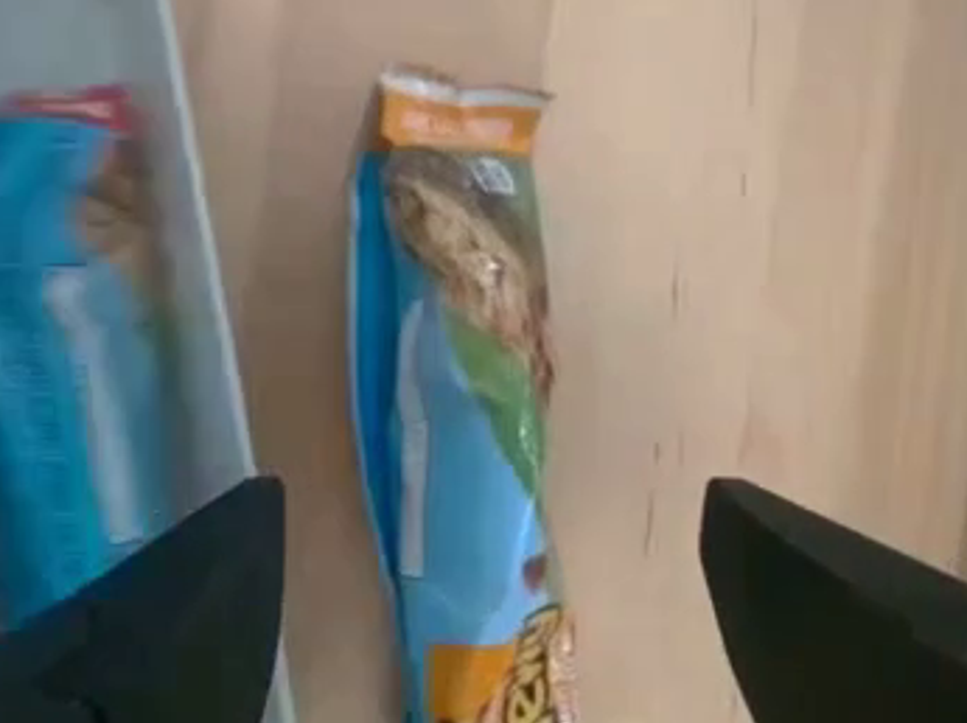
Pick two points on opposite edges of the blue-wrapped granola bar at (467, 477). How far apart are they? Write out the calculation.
Real size ≈ 3.0 cm
Edges: (362, 486), (544, 471)
Size in the image = √((544 - 362)² + (486 - 471)²) = 183 px
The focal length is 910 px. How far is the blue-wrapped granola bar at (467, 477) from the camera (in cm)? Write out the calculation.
Distance from the camera = focal length · real size / size in the image = 910 · 3.0 / 183 = 14.9 cm
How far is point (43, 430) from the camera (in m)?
0.138
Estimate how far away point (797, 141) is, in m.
0.166
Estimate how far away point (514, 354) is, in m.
0.136
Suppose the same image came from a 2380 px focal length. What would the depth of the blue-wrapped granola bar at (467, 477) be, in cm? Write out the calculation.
Distance from the camera = focal length · real size / size in the image = 2380 · 3.0 / 183 = 39.0 cm
